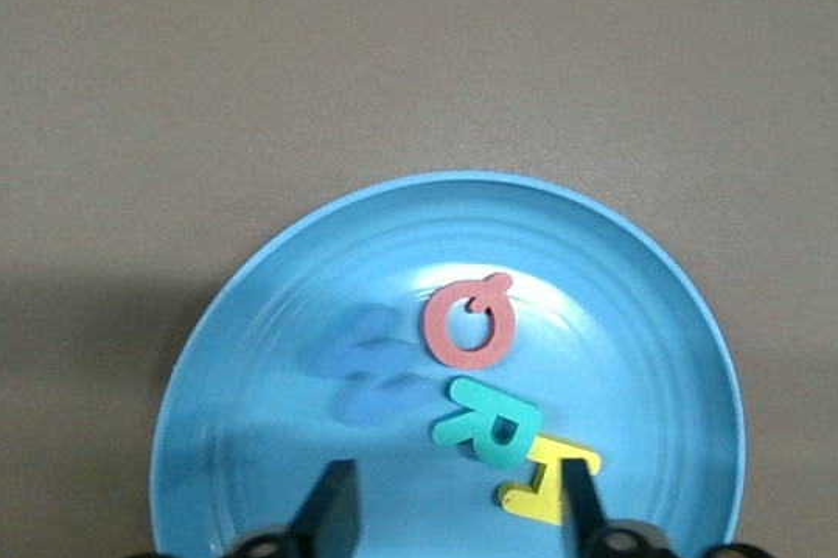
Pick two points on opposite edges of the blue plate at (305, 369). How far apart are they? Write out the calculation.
True size ≈ 18.8 cm
Opposite edges: (164, 404), (740, 404)
Apparent size = 740 - 164 = 576 px
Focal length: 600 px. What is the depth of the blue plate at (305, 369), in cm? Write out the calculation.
Distance = focal length · true size / apparent size = 600 · 18.8 / 576 = 19.6 cm
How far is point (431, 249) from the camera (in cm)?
20.7
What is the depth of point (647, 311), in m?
0.217
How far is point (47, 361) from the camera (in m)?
0.193
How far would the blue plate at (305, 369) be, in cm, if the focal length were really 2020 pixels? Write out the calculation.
Distance = focal length · true size / apparent size = 2020 · 18.8 / 576 = 65.9 cm
